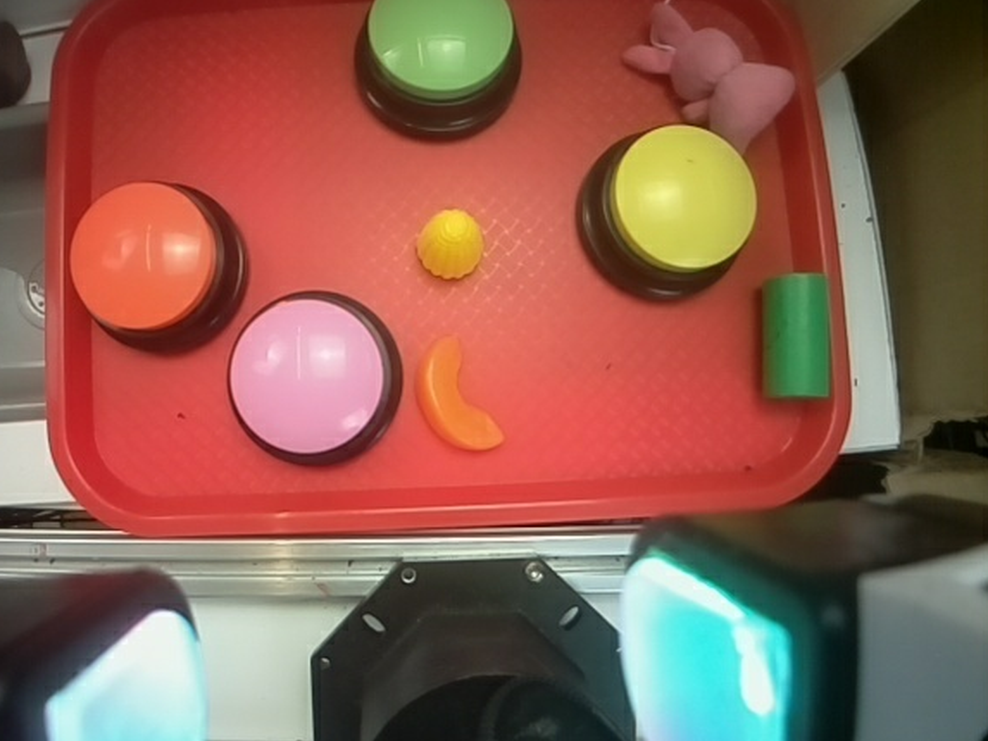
(1) For this image, determine the depth of the yellow button at 683,188. No need to be exact. Answer in a sentence.
Solution: The yellow button at 683,188 is at a depth of 10 inches.
(2) Hey, how wide's the yellow button at 683,188? No need to be exact. Answer in a sentence.
Solution: The yellow button at 683,188 has a width of 3 inches.
